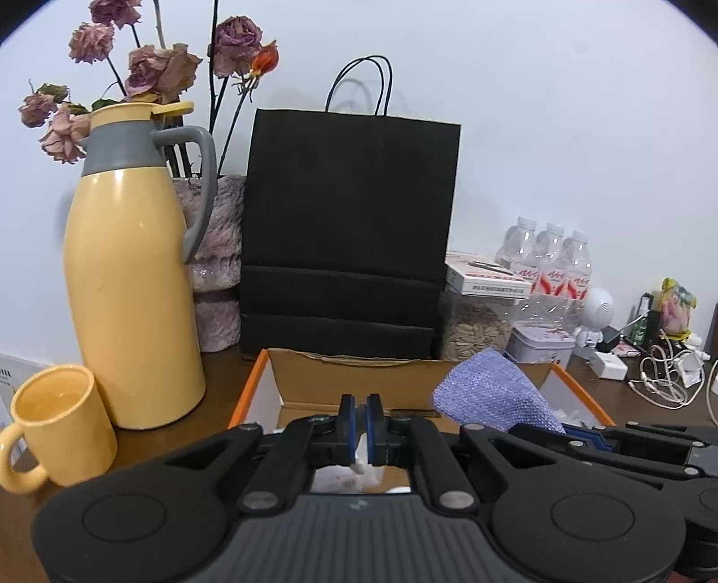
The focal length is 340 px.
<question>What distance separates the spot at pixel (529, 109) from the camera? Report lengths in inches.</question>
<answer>16.2 in.</answer>
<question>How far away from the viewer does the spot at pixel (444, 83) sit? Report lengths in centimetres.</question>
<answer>39.9 cm.</answer>
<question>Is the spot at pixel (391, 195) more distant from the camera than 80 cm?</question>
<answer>No.</answer>
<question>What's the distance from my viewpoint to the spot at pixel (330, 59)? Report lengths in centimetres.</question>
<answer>37.7 cm.</answer>
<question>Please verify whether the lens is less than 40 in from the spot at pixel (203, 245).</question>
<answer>Yes.</answer>
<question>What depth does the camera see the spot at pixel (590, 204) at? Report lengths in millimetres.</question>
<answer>478 mm.</answer>
